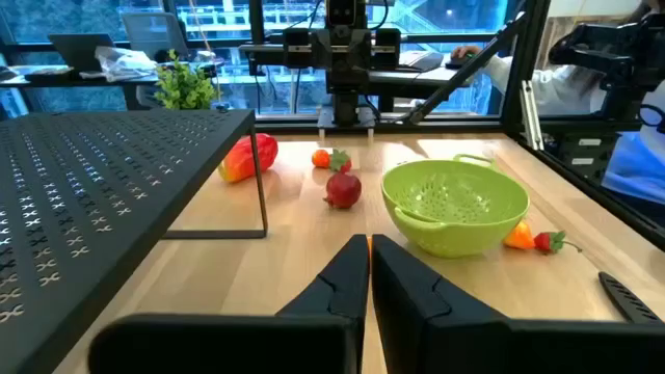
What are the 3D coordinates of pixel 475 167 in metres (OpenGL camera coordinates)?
(0.165, 0.027, -0.396)

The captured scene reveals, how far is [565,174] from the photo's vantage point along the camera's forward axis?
1.820 feet

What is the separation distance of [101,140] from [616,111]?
0.941 meters

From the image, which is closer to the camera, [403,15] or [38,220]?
[38,220]

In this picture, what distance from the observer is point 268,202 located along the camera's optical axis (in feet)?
1.590

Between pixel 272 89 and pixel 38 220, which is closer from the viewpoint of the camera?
pixel 38 220

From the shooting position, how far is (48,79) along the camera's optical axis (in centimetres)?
198.2

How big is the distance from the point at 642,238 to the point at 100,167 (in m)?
0.549

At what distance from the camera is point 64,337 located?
10.8 centimetres

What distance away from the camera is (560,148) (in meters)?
0.751

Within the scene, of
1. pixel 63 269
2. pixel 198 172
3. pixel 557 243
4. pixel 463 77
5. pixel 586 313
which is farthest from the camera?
pixel 463 77

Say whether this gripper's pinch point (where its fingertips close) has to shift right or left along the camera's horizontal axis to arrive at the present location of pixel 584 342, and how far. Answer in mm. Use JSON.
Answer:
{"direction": "right", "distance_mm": 16}

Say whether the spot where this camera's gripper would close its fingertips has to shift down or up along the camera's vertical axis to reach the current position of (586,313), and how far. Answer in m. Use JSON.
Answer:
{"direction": "down", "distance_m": 0.090}

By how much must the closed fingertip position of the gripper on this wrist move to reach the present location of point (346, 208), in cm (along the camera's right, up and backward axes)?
(0.5, -0.5, -35.5)

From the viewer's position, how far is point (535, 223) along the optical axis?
16.66 inches

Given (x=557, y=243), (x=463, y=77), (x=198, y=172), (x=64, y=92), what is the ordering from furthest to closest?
1. (x=64, y=92)
2. (x=463, y=77)
3. (x=557, y=243)
4. (x=198, y=172)

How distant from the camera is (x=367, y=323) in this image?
0.291 metres

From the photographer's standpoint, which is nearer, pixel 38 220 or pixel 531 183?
pixel 38 220

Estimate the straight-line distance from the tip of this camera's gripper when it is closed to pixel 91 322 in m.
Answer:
0.101

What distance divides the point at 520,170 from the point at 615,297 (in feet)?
0.988

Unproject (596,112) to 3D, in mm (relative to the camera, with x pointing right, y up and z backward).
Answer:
(616, 184, -783)

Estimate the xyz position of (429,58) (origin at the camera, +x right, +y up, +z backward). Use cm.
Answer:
(33.4, 46.8, -118.7)

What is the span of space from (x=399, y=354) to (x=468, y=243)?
0.265 m

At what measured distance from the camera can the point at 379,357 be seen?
261 mm

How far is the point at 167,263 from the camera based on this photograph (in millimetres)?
366

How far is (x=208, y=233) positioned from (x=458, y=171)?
31.4 centimetres

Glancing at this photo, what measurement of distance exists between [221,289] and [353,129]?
1.633 feet
